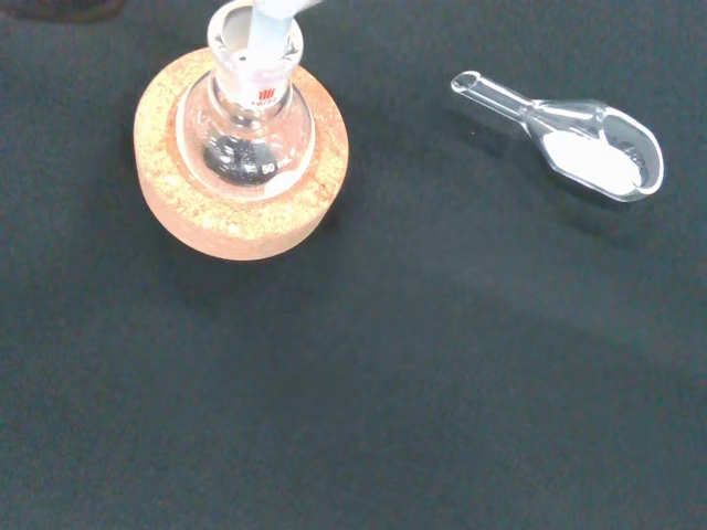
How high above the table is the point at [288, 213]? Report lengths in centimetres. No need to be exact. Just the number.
3
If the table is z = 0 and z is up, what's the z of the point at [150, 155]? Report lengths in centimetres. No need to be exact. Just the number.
3
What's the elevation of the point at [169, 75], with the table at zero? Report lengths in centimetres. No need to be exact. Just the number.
3
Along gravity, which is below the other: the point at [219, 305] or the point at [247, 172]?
point at [219, 305]
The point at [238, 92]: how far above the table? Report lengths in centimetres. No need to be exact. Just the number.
7
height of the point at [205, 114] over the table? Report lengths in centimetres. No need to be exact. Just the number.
4
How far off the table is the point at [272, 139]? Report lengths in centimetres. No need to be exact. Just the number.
5
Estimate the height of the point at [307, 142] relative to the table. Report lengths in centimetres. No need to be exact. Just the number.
4
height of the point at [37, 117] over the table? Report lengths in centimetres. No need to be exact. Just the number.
0
